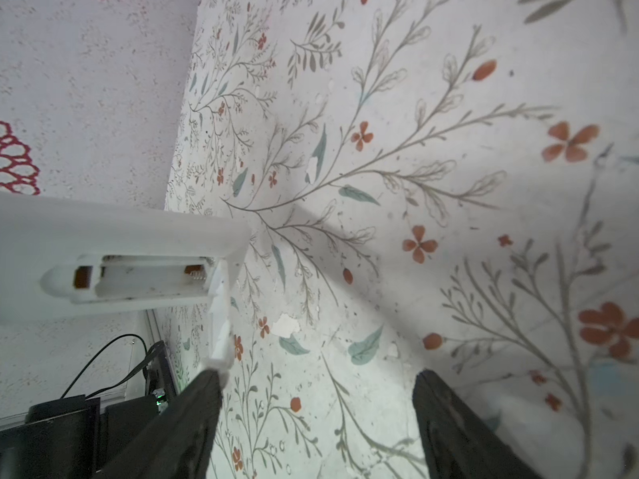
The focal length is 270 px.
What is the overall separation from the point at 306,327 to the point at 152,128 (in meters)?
0.51

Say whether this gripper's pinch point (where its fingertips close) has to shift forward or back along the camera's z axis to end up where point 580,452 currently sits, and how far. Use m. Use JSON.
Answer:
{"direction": "back", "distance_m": 0.022}

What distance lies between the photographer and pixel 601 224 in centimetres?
7.3

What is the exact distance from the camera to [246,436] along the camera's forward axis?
0.21m

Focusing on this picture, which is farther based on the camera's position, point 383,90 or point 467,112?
point 383,90

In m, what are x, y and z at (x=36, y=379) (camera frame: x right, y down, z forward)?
(-0.533, 0.246, 0.510)

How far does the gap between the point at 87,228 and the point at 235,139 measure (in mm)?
188

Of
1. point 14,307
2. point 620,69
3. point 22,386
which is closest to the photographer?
point 620,69

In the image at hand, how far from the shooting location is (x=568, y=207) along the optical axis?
79 mm

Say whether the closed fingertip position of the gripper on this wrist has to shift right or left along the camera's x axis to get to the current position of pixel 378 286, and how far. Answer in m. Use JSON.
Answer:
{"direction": "right", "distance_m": 0.029}

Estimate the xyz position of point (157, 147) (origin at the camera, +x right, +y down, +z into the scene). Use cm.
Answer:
(-30.7, -16.4, 50.5)

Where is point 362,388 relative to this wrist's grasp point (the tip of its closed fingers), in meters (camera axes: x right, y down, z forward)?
(0.022, 0.018, 0.034)

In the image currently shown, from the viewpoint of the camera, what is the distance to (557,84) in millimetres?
82

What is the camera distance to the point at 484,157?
0.315 feet

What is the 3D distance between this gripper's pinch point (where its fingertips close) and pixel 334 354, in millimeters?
50

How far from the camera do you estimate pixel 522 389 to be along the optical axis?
0.08 meters

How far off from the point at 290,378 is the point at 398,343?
0.09m

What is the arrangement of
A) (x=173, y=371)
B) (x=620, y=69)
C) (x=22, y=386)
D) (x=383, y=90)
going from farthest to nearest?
(x=22, y=386), (x=173, y=371), (x=383, y=90), (x=620, y=69)

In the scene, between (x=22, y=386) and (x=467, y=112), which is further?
(x=22, y=386)

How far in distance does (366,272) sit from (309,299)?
1.82 inches

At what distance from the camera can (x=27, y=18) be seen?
0.36 m

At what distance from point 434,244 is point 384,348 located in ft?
0.16

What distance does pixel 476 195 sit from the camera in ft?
0.32

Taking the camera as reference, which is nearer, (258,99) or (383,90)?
(383,90)

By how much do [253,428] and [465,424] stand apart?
178 mm

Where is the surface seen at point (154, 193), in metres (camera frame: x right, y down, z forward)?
(-0.327, -0.086, 0.528)

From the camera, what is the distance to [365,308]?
0.13m
